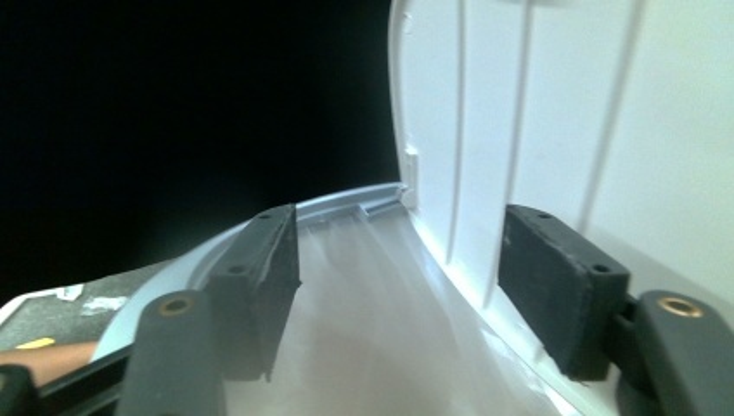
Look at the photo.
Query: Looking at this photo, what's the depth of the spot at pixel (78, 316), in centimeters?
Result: Maybe 147.5 cm.
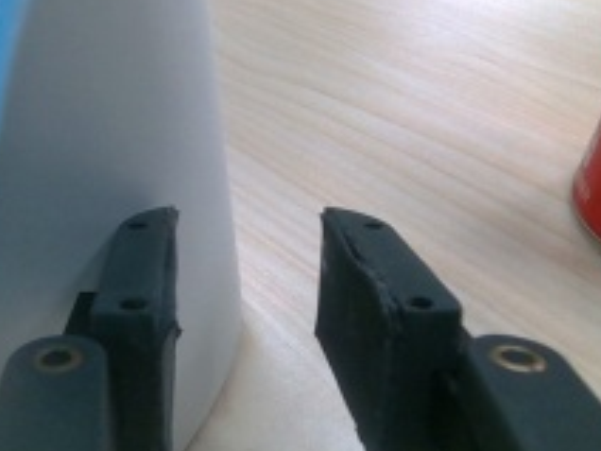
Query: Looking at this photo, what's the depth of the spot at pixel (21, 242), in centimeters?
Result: Maybe 8.2 cm.
